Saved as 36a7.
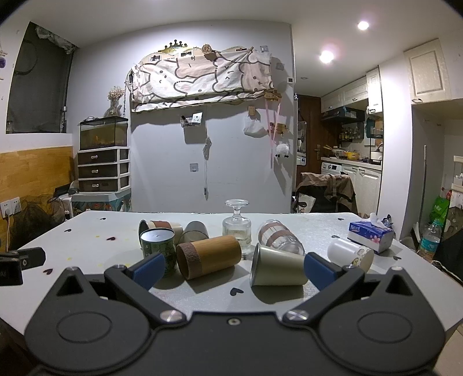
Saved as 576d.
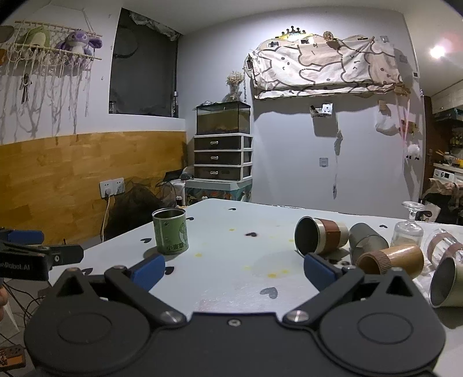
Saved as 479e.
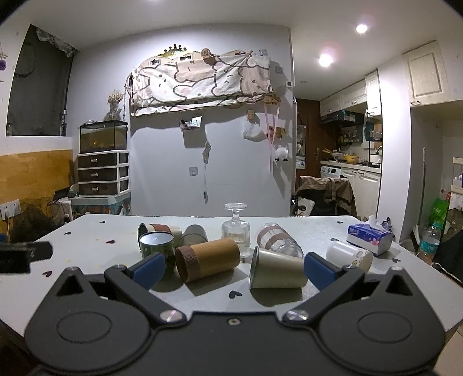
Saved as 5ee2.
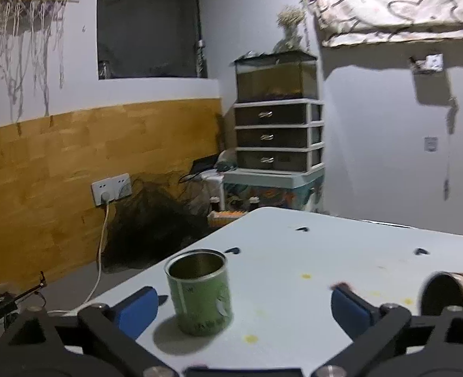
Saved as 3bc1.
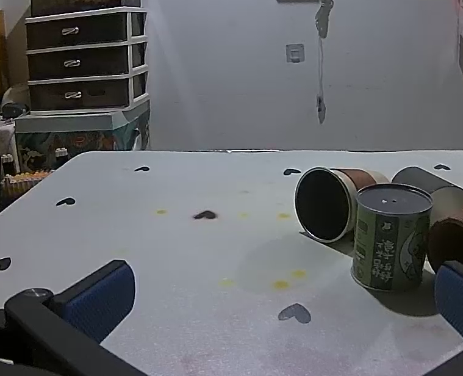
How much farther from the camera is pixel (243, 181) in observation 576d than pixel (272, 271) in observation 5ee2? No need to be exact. 844 millimeters
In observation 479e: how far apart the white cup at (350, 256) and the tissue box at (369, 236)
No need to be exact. 153 millimeters
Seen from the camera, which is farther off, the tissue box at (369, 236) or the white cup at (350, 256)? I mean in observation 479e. The tissue box
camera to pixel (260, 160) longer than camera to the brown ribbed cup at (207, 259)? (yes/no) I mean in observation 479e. Yes
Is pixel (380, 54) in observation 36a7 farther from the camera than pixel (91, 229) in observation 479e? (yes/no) Yes
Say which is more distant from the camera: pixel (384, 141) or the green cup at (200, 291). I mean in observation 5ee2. Pixel (384, 141)
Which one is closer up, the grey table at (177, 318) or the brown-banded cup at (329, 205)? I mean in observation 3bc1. The grey table
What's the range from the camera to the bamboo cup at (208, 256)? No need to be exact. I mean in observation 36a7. 394 millimeters
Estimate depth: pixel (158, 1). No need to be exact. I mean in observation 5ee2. 1200 millimeters
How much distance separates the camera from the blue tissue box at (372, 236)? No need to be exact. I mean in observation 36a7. 476 millimeters
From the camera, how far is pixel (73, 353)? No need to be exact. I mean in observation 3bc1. 75 millimeters
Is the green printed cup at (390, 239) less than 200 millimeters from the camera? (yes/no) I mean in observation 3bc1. No
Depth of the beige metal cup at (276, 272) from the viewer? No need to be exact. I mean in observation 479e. 348 millimeters
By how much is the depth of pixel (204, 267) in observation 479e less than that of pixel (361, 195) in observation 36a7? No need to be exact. 1752 millimeters
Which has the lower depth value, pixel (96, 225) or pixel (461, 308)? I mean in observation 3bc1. Pixel (461, 308)
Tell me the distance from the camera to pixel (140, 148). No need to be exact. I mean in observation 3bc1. 1361 millimeters
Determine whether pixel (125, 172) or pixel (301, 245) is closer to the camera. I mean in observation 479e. Pixel (301, 245)
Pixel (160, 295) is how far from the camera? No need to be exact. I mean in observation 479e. 347 millimeters
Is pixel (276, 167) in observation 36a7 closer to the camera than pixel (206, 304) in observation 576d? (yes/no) No
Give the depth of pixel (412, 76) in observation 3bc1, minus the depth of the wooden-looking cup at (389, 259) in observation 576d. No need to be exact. 1042 millimeters
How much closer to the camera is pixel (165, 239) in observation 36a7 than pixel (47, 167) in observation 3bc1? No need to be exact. 797 millimeters
